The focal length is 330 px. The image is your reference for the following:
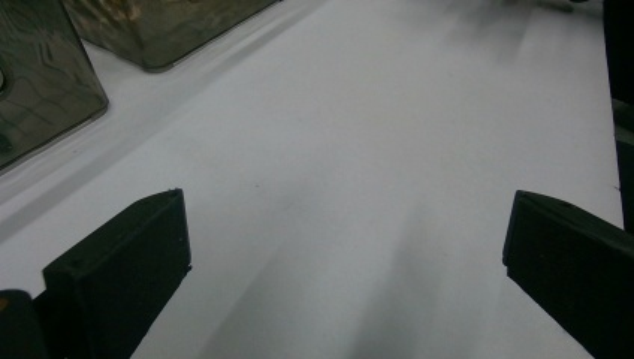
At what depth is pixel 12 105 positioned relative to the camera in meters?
0.134

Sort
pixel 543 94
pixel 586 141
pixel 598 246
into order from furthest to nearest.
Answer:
pixel 543 94
pixel 586 141
pixel 598 246

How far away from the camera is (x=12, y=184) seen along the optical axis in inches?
5.53

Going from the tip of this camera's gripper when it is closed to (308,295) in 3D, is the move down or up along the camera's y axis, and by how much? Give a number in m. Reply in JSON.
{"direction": "down", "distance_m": 0.037}

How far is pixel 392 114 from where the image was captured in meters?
0.197

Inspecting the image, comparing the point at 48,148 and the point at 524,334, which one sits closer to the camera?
the point at 524,334

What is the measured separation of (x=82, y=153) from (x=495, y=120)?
23.2 cm

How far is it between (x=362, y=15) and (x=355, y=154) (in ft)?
0.527

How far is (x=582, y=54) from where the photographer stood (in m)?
0.271

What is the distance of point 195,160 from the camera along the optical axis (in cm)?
15.9

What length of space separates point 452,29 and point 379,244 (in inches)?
8.83

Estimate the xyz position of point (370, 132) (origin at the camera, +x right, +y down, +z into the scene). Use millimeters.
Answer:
(30, -27, 185)

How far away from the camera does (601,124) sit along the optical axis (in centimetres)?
21.3

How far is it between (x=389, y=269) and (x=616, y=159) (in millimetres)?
168

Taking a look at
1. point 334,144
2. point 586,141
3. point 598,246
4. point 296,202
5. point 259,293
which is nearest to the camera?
point 598,246

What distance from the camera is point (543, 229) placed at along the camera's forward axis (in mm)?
72

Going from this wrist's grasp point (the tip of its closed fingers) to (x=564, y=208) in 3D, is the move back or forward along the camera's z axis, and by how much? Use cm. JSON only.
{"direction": "back", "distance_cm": 4.0}

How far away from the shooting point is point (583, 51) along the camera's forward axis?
0.275 meters

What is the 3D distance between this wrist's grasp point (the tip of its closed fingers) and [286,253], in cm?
3.9

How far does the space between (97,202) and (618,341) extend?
6.78 inches

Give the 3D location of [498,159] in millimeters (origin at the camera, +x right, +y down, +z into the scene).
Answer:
(103, -11, 183)

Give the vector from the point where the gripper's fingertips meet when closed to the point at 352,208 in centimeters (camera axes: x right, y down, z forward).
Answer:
(0.7, 0.6, 3.8)

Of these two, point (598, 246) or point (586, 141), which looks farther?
point (586, 141)

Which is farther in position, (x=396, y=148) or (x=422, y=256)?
(x=396, y=148)

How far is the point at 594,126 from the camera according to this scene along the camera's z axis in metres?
0.211

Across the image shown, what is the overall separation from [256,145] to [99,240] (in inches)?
4.43

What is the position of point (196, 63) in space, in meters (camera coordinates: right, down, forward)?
(-0.077, -0.074, 0.207)
